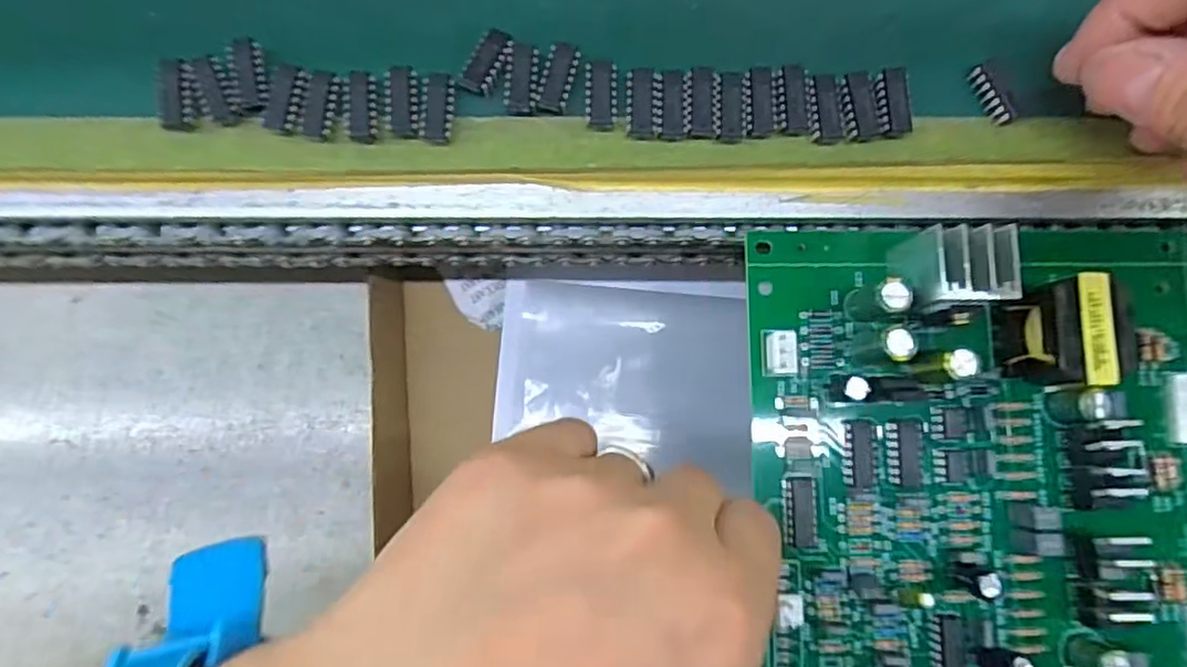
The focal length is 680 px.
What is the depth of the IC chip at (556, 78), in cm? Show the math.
Opposite edges: (567, 43), (550, 114)
Real size ≈ 2.0 cm
Apparent size = √((567 − 550)² + (114 − 43)²) = 73 px
Distance from the camera = focal length × real size / apparent size = 680 × 2.0 / 73 = 18.6 cm
